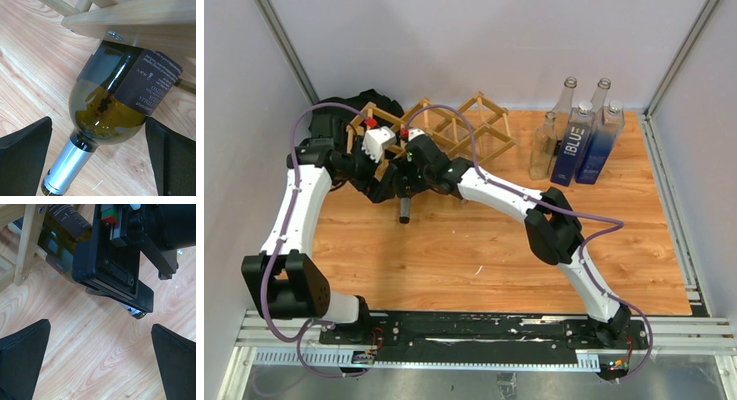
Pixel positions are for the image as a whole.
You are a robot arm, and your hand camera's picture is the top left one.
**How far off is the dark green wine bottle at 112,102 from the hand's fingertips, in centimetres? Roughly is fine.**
roughly 3 cm

